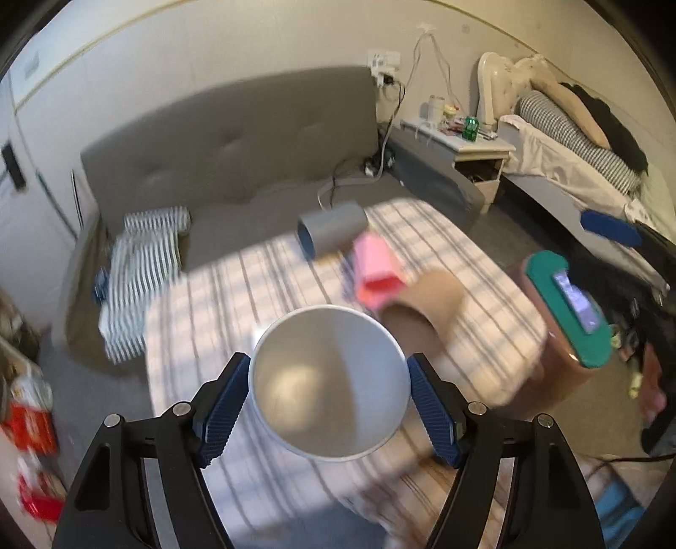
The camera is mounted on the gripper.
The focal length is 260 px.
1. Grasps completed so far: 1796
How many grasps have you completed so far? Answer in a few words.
1796 grasps
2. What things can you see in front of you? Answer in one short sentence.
I can see several cups, a table with a checked cloth, a grey sofa, a small white side table and a bed.
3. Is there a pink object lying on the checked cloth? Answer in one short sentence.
Yes, a pink object is lying on the checked cloth.
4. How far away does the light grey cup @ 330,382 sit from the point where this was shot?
0.130 m
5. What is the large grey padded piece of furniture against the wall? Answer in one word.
Sofa
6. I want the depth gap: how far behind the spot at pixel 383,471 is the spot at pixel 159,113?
0.345 m
